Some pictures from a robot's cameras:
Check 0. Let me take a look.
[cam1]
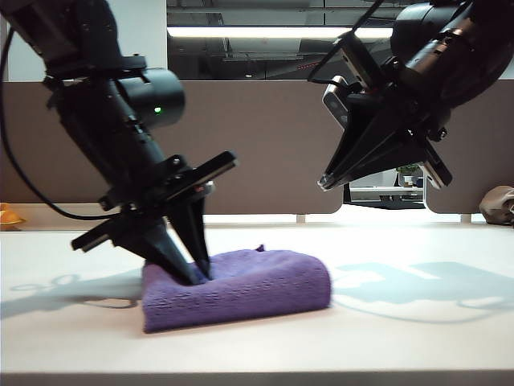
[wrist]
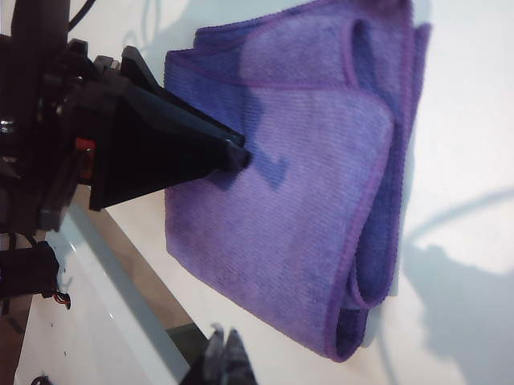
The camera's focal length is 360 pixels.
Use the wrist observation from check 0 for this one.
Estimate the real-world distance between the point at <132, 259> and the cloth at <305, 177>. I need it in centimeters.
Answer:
25.5 cm
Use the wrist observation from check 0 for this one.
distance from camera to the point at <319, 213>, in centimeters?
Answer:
17.0 cm
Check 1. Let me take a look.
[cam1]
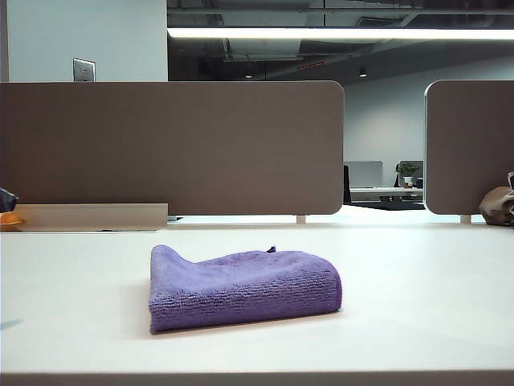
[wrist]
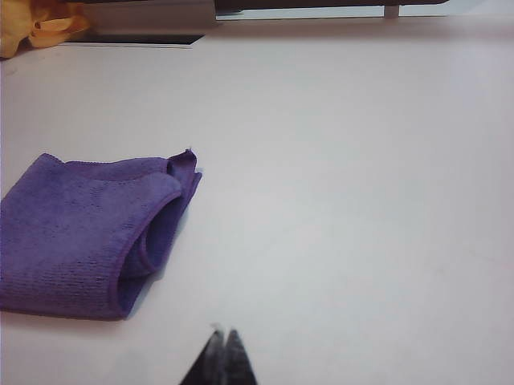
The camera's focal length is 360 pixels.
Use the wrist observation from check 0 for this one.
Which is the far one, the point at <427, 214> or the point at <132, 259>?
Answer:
the point at <132, 259>
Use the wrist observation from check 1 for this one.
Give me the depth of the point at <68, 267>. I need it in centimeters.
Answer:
23.1 cm
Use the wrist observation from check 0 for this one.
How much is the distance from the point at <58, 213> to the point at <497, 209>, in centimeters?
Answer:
16.6 cm
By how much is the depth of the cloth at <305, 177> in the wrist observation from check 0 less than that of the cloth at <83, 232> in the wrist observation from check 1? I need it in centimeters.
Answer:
9.5 cm
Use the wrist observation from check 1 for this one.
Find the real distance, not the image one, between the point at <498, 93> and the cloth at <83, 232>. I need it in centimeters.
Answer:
41.2 cm
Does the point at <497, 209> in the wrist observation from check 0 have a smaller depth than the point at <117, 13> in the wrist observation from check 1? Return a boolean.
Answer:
true
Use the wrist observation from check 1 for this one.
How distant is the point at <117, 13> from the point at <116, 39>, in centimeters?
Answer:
8.0 cm
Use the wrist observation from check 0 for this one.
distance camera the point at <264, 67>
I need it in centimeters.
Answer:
19.7 cm
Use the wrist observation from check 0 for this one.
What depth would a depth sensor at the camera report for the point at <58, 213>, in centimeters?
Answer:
13.3 cm
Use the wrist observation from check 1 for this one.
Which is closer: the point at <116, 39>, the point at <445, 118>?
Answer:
the point at <445, 118>
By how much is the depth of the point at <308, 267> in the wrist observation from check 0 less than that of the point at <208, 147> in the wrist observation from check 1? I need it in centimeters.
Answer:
20.7 cm
